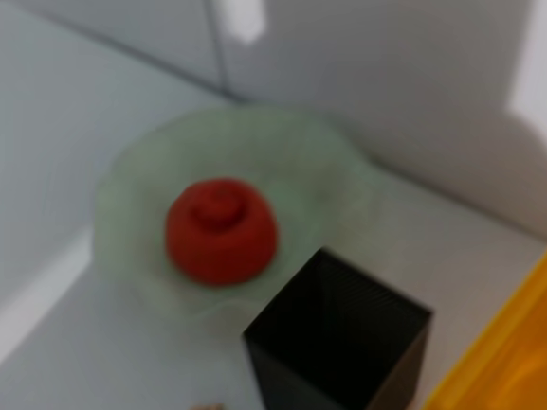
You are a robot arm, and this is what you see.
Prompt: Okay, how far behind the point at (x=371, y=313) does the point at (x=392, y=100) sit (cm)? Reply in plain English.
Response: Close to 14 cm.

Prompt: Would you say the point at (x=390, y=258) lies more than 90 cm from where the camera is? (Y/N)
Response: N

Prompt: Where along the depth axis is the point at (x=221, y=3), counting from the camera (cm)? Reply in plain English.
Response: The point at (x=221, y=3) sits about 52 cm away.

